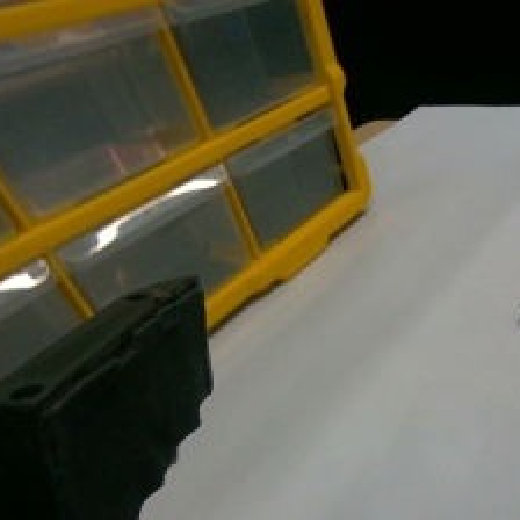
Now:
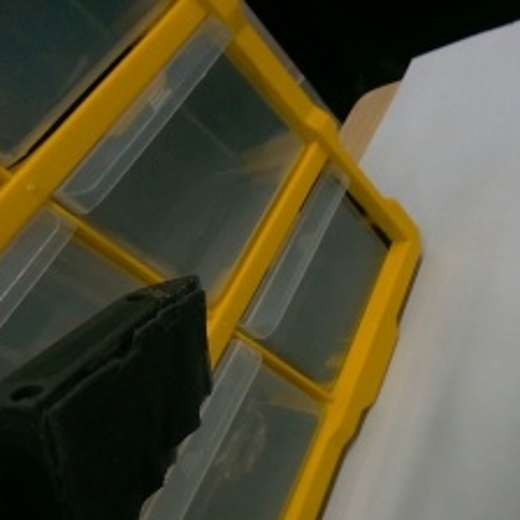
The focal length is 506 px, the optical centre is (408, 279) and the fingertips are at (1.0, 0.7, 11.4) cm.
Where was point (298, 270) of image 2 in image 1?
[277, 151]
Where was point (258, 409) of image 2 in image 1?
[196, 231]
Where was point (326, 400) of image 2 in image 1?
[254, 256]
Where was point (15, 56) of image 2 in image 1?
out of view
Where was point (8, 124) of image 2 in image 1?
out of view
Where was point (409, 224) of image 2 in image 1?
[366, 179]
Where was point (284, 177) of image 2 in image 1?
[294, 94]
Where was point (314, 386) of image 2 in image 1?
[252, 239]
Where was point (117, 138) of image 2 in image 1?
out of view
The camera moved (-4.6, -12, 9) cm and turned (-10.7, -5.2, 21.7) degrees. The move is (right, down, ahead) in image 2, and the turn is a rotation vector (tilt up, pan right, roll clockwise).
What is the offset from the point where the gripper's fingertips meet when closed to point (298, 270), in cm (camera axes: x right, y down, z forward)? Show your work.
Same point in image 1: (277, 151)
Lens distortion: small
Corrected for the turn = (277, 151) rotated by (10.7, 5.2, -21.7) degrees = (261, 104)
Parallax in y = 104 - 270 = -166 px
Pixels from centre = 104 - 279 = -175 px
Depth = (focal length * move down - pixels from centre * move ahead) / parallax = (506 * (-12) - (-175) * 9) / (-166) = (-6072 - (-1575)) / (-166) = -4497 / (-166) = 27.1 cm
Right of the camera = (x - centre x) * depth / focal length = (298 - 408) * 27.1 / 506 = -5.9 cm
Down from the camera = (y - centre y) * depth / focal length = (270 - 279) * 27.1 / 506 = -0.5 cm
From the fingertips = (right, down, depth) - fingertips = (-5.9, -0.5, 27.1) - (1.0, 0.7, 11.4) = (-6.9, -1.2, 15.7) cm
Between the fingers? no
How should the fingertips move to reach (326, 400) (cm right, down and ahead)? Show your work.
Same point in image 1: (254, 256)
Lens distortion: small
Corrected for the turn = (254, 256) rotated by (10.7, 5.2, -21.7) degrees = (285, 214)
Parallax in y = 214 - 400 = -186 px
Pixels from centre = 214 - 279 = -65 px
Depth = (focal length * move down - pixels from centre * move ahead) / parallax = (506 * (-12) - (-65) * 9) / (-186) = (-6072 - (-585)) / (-186) = -5487 / (-186) = 29.5 cm
Right of the camera = (x - centre x) * depth / focal length = (326 - 408) * 29.5 / 506 = -4.8 cm
Down from the camera = (y - centre y) * depth / focal length = (400 - 279) * 29.5 / 506 = 7.1 cm
From the fingertips = (right, down, depth) - fingertips = (-4.8, 7.1, 29.5) - (1.0, 0.7, 11.4) = (-5.8, 6.4, 18.1) cm
Between the fingers? no
